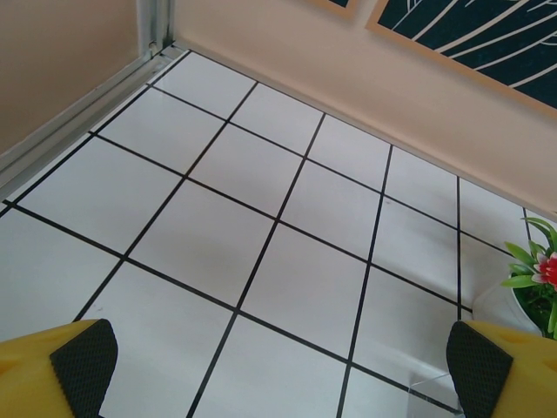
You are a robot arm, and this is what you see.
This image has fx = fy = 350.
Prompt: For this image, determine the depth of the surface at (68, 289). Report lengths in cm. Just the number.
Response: 24.9

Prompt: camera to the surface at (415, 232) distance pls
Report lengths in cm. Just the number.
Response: 38.0

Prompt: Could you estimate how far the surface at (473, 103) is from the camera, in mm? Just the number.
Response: 428

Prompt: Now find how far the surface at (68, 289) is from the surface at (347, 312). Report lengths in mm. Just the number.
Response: 222

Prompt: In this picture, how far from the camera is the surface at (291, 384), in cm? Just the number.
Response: 25.4

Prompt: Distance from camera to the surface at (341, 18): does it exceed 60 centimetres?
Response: no

